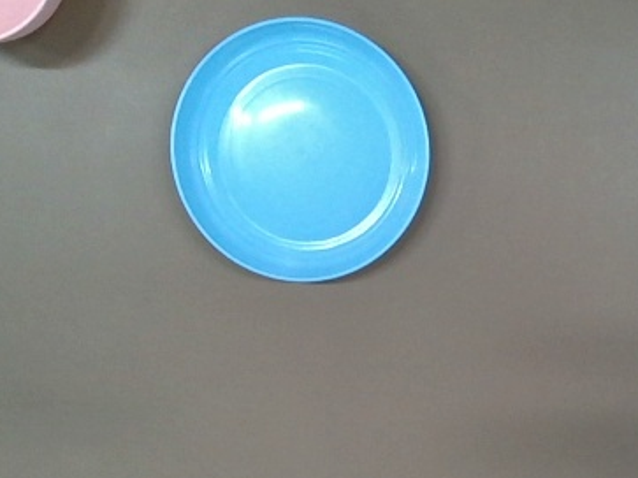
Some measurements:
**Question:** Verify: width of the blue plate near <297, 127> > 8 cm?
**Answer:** Yes.

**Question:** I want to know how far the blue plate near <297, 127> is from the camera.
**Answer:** The blue plate near <297, 127> sits about 53.3 cm away.

